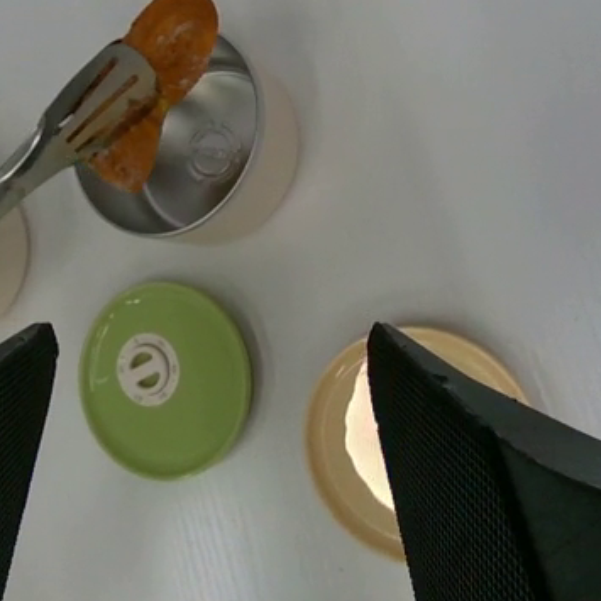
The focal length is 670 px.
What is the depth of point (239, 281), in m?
0.39
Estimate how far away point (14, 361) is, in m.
0.12
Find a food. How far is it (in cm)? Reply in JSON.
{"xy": [176, 29], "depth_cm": 29.2}
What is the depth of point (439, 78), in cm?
34.6
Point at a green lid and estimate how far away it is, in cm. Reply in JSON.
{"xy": [165, 363], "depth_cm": 39.1}
